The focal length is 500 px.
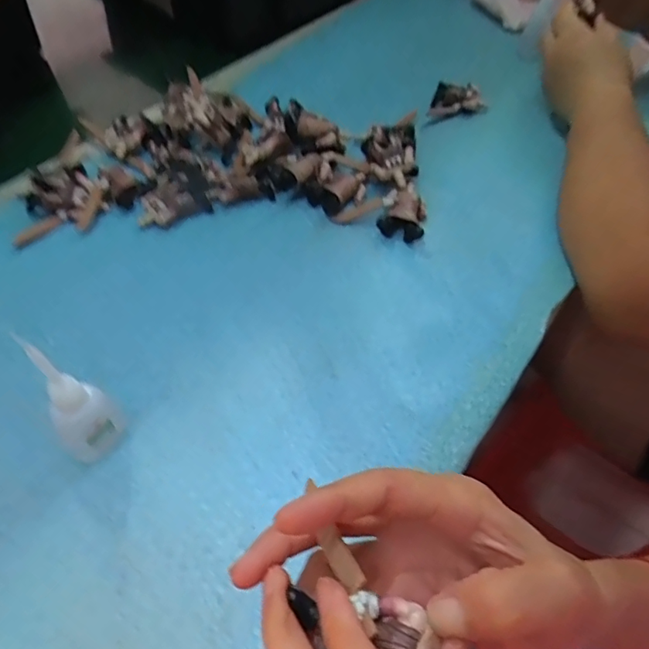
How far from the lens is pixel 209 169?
1.408 feet

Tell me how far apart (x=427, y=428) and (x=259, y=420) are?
108 millimetres

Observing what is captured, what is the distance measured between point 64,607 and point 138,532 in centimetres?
4.7

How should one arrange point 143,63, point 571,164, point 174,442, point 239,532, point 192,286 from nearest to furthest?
point 239,532
point 174,442
point 192,286
point 571,164
point 143,63

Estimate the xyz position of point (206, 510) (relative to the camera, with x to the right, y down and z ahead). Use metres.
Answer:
(-0.067, 0.106, 0.279)

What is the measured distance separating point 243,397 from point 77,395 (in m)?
0.10

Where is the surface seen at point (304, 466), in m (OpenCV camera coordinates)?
(-0.012, 0.086, 0.299)

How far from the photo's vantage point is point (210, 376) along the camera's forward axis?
1.097 feet

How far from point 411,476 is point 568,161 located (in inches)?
16.09

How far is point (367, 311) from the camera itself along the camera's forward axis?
0.37 metres

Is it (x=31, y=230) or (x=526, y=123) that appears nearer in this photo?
(x=31, y=230)

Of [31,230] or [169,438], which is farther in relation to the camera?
[31,230]

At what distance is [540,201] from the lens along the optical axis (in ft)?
1.52

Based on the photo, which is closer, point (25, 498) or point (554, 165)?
point (25, 498)

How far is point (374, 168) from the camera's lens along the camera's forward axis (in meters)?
0.44

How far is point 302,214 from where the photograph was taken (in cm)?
42.9

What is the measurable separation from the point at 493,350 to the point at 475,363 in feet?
0.06

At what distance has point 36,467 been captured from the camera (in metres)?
0.29

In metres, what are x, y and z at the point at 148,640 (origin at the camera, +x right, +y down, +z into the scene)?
(-0.087, 0.156, 0.240)

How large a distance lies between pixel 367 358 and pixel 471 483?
161 millimetres

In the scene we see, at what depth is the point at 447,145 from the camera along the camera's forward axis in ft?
1.73

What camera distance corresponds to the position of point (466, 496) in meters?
0.18

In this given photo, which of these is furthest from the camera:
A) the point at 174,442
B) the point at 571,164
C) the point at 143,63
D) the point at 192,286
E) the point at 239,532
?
the point at 143,63
